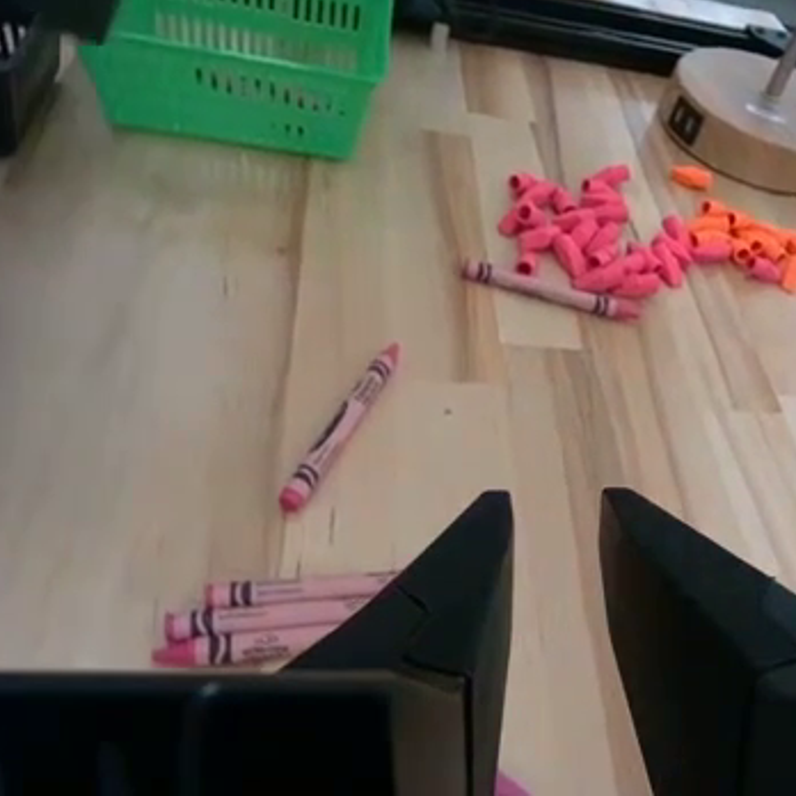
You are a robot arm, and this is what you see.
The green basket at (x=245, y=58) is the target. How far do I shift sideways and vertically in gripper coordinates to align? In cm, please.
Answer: Go 13.3 cm left and 8.0 cm up.
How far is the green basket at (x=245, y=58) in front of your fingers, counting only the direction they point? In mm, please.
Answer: Approximately 297 mm.
